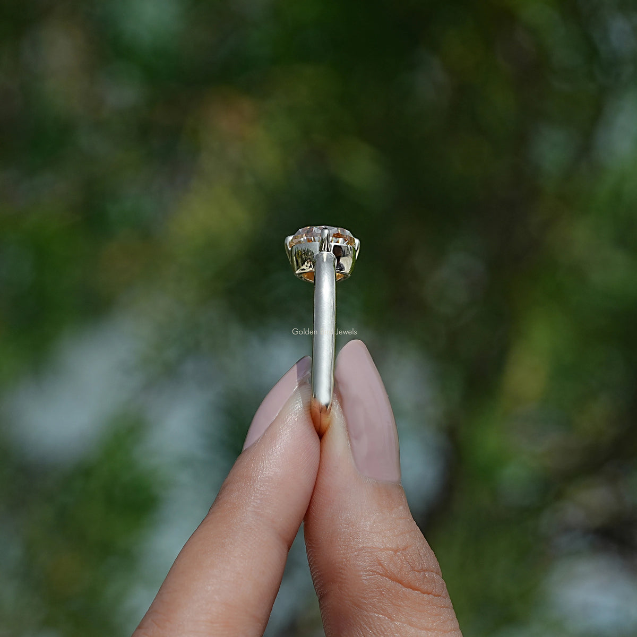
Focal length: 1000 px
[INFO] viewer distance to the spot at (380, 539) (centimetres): 10.4
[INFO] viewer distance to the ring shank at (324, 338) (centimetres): 10.6
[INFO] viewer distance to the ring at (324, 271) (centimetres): 11.0
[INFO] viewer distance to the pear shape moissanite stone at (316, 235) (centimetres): 11.1
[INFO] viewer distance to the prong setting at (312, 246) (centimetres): 11.2
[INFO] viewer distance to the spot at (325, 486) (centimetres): 10.6
